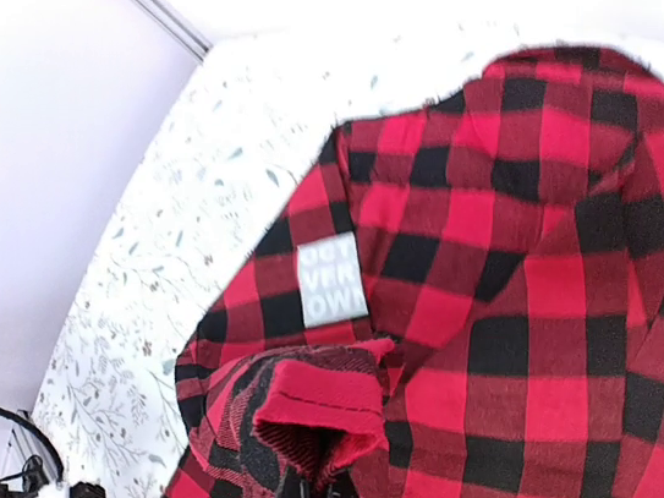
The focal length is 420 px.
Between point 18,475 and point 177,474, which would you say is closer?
point 177,474

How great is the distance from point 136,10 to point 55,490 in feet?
2.245

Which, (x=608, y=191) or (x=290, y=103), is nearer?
(x=608, y=191)

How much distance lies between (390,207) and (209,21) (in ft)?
1.607

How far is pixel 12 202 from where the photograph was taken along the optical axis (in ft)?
1.605

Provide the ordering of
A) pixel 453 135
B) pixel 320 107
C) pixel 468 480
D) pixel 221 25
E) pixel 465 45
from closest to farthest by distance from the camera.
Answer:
1. pixel 468 480
2. pixel 453 135
3. pixel 465 45
4. pixel 320 107
5. pixel 221 25

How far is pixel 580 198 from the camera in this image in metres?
0.253

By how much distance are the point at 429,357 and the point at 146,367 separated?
0.314m

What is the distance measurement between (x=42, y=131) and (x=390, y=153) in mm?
511

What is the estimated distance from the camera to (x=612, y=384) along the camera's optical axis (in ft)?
0.669

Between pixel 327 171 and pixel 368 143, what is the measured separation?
0.152 ft

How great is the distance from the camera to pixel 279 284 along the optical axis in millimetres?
355

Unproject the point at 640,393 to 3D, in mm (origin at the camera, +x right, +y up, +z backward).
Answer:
(188, -85, -195)

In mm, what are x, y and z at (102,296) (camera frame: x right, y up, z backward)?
(-319, -66, -517)

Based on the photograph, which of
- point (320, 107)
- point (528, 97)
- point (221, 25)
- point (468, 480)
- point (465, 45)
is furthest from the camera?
point (221, 25)

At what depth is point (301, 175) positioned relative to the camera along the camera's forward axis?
1.348 ft

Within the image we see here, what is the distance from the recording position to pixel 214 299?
0.405 meters

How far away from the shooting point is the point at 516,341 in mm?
234

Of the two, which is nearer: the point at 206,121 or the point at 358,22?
the point at 358,22

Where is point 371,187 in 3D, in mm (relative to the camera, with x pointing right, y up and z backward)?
(34, 53, -357)

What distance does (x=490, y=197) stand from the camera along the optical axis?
295mm

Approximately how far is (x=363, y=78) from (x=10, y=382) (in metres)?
0.712

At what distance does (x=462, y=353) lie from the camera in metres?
0.249
